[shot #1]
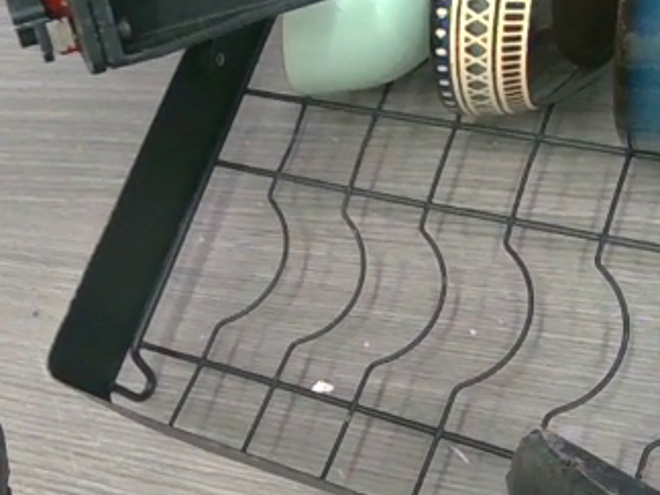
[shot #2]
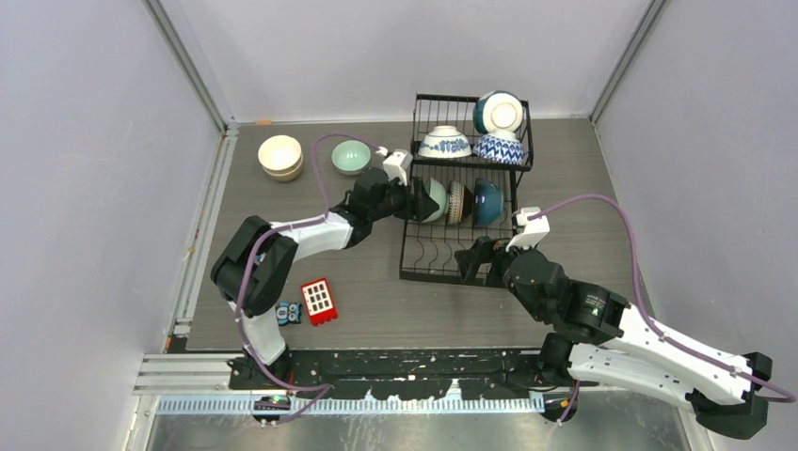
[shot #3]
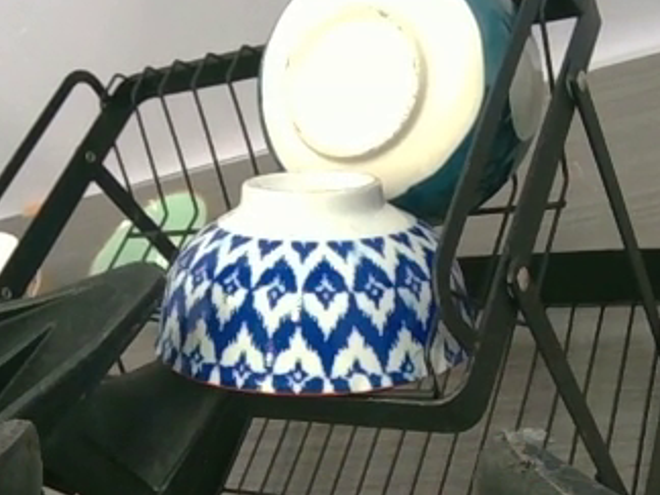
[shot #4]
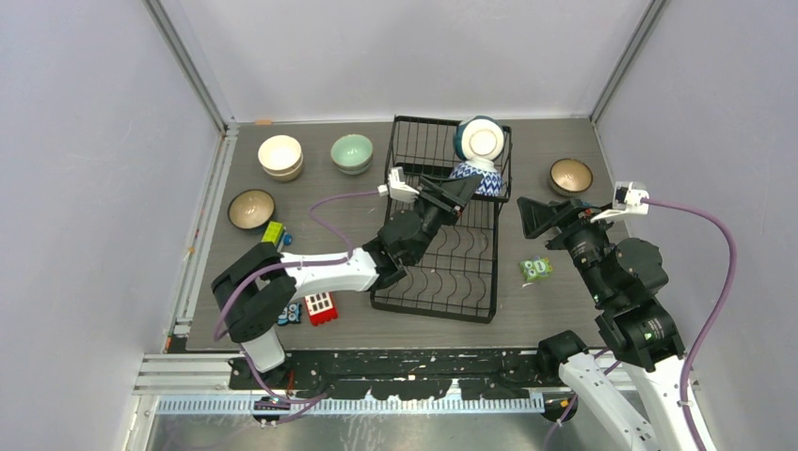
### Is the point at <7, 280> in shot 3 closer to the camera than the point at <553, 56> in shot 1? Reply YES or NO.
NO

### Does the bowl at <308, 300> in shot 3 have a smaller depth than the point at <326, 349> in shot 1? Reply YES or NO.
YES

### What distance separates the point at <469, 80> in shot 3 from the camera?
32.6 cm

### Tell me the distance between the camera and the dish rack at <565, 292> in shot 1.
35.3 cm

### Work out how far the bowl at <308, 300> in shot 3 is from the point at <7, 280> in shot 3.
22.7 cm

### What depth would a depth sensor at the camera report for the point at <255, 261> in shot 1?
40.4 cm

